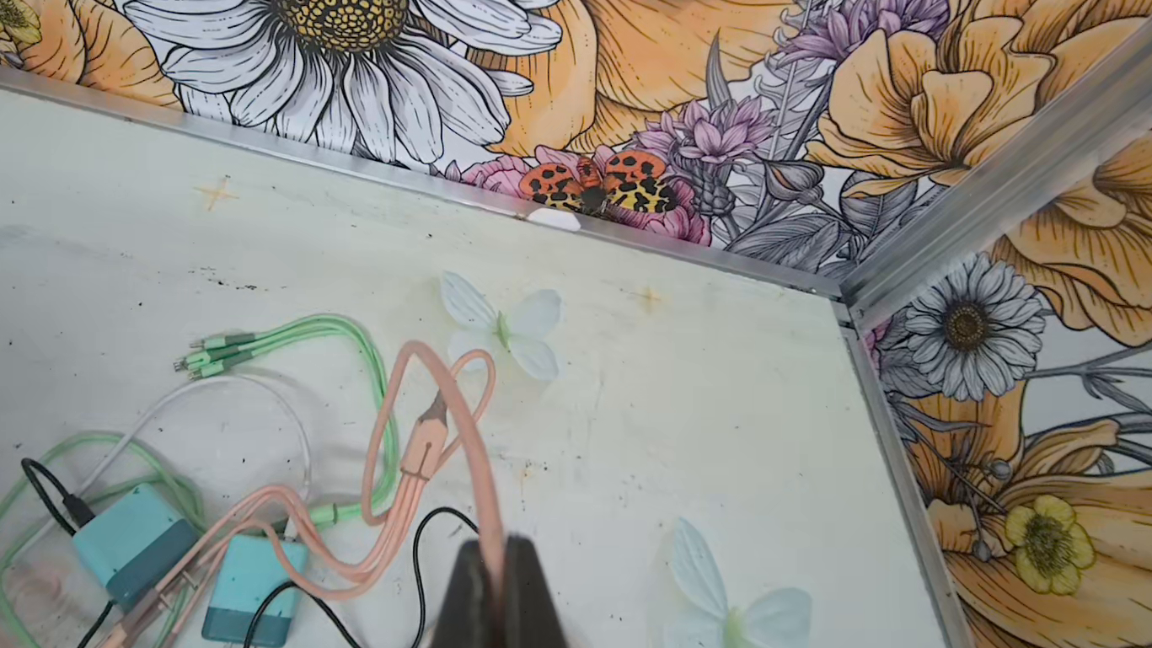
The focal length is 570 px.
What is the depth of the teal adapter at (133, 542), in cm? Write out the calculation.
Actual span: about 4.6 cm
Opposite edges: (103, 511), (164, 574)
Span in the image = sqrt((164 - 103)^2 + (574 - 511)^2) = 88 px
Depth = focal length * actual span / span in the image = 570 * 4.6 / 88 = 29.8 cm
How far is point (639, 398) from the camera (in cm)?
44.6
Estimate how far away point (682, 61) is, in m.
0.446
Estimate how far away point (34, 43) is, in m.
0.485
